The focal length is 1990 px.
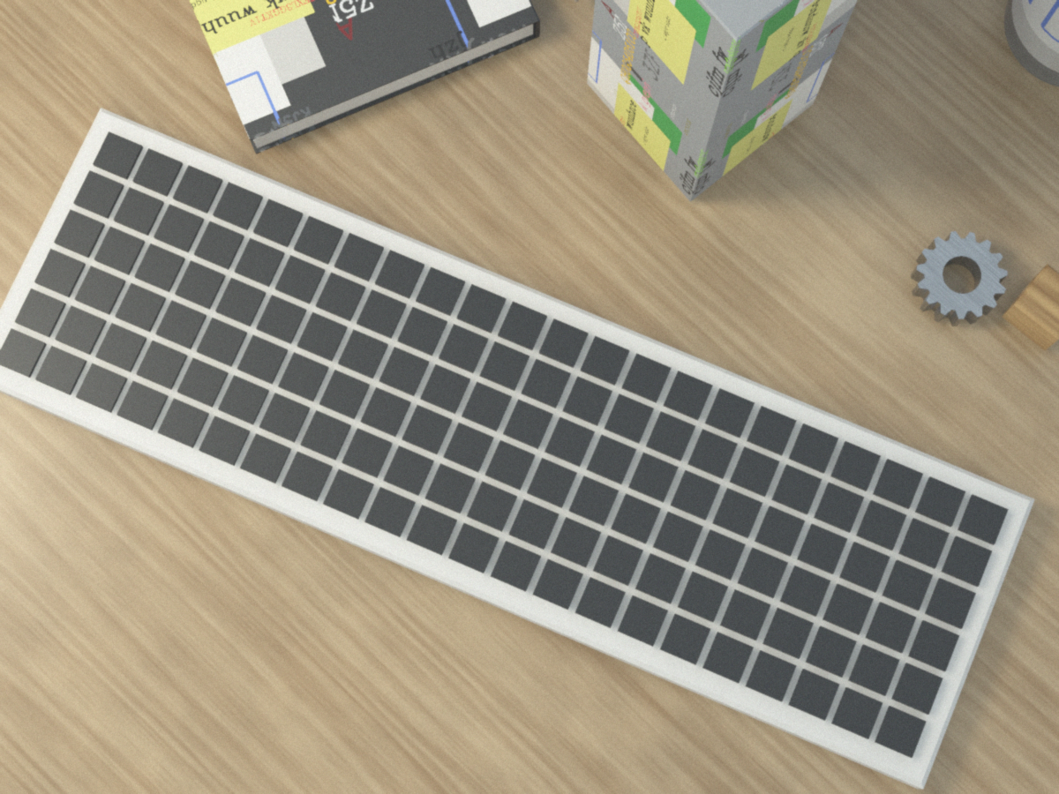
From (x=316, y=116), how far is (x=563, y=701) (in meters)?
0.27

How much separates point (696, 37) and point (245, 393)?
0.822 ft

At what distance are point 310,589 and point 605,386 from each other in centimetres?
15.1

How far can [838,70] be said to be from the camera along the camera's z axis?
884 millimetres

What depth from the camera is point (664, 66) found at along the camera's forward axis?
0.77m

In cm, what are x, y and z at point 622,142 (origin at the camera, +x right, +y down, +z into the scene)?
(4.1, -11.2, 87.7)

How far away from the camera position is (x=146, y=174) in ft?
2.81

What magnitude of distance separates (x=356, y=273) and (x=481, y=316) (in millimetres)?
57

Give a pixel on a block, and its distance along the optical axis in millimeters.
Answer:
(1038, 309), 839 millimeters

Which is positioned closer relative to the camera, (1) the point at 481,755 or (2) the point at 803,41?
(2) the point at 803,41

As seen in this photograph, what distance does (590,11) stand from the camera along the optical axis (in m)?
0.89

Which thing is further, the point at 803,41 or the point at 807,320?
the point at 807,320

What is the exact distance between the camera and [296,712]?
82.7 cm

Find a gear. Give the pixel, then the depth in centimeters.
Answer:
(968, 259), 85.6 centimeters

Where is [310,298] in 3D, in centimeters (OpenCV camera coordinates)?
(-9.3, -4.2, 84.4)

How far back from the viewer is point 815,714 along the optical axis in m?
0.81

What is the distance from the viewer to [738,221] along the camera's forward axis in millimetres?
870

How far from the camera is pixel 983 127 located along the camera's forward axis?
2.884 feet
